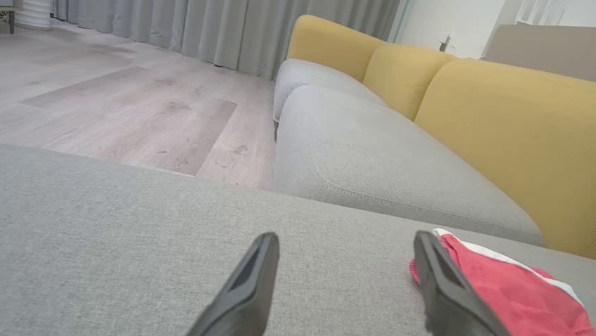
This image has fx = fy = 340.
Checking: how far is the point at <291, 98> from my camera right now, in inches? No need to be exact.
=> 56
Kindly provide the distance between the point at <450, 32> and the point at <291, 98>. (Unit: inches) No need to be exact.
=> 53
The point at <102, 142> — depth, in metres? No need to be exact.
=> 1.30
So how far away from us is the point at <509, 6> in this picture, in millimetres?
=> 1663
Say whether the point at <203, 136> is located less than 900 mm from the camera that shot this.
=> no
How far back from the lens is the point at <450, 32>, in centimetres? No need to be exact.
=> 216
